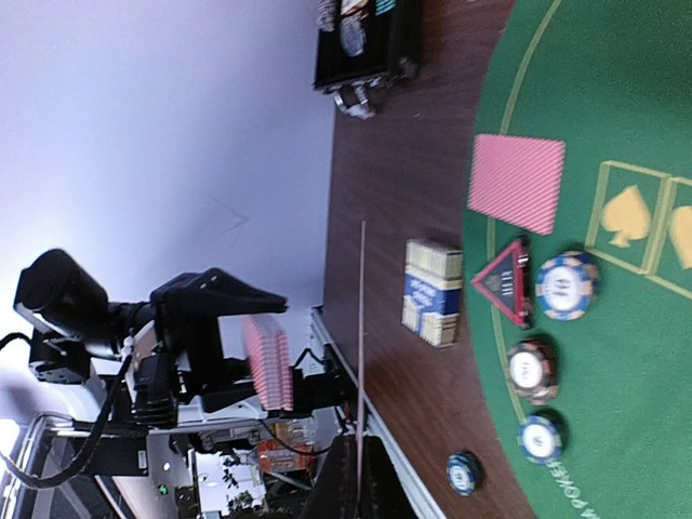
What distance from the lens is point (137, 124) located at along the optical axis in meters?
0.541

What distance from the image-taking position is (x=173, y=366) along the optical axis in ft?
0.786

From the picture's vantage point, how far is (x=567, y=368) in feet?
0.682

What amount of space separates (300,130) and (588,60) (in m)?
0.539

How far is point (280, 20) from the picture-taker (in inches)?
21.70

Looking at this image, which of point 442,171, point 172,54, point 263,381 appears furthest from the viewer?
point 172,54

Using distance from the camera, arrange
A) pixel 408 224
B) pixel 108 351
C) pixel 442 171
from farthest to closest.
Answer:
pixel 408 224 > pixel 442 171 > pixel 108 351

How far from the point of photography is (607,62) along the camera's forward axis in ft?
0.521

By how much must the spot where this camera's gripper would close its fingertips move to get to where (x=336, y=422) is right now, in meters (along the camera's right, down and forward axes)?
(-0.031, 0.276, 0.591)

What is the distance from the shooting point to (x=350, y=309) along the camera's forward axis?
0.589 metres

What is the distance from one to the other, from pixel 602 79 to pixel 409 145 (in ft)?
0.787

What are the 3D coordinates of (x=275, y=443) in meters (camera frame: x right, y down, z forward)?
(-0.212, 0.521, 0.918)

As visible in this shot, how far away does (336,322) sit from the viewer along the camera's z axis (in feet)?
2.160

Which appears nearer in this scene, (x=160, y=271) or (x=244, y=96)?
(x=244, y=96)

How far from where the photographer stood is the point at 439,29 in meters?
0.310

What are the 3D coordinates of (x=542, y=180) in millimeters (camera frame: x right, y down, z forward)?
(130, -52, 223)

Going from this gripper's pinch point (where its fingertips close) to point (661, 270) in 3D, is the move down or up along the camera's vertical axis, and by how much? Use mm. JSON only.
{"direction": "up", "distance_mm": 47}

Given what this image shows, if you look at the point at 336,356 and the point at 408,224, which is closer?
the point at 408,224

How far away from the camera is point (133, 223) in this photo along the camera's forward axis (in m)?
0.606

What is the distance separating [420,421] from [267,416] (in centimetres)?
27.1

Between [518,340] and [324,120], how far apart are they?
1.748ft

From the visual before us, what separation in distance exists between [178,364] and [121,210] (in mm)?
472

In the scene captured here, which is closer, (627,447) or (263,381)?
(627,447)

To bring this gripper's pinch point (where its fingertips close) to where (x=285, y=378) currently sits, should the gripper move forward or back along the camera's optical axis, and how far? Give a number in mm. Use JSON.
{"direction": "forward", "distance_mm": 151}

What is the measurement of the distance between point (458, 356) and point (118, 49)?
69.2 cm

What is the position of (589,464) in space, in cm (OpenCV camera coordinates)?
(15.9, 13.8, 18.1)

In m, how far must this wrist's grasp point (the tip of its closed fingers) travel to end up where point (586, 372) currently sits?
0.180
